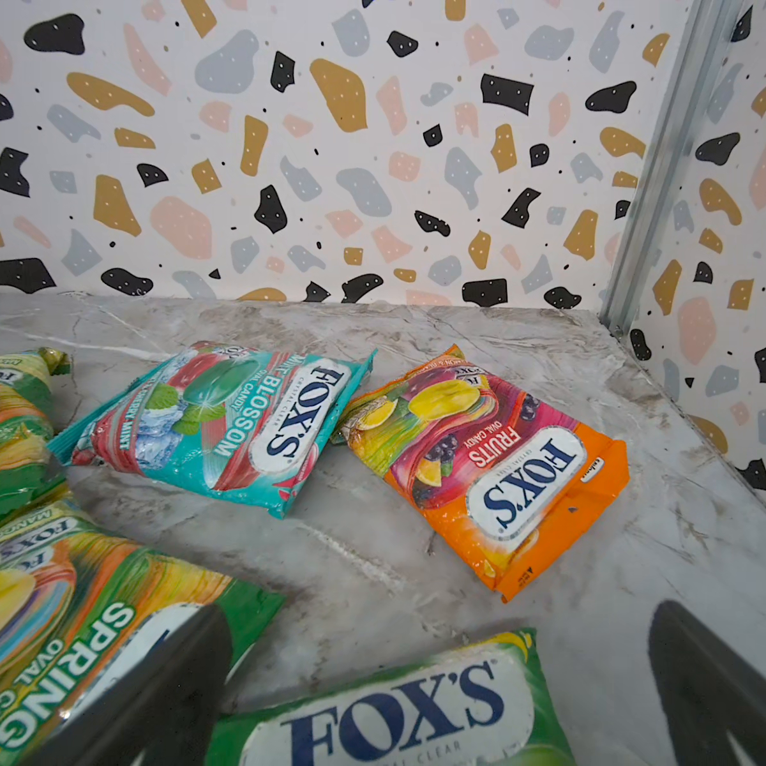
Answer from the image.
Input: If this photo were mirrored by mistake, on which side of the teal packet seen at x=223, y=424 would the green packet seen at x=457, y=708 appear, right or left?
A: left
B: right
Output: A
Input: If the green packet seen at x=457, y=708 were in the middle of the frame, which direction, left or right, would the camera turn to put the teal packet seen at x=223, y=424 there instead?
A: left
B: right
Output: A
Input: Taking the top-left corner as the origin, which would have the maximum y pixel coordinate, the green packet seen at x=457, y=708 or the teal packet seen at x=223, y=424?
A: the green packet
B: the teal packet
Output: A
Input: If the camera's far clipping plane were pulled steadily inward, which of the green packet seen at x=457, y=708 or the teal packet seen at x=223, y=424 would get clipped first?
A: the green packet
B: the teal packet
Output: B
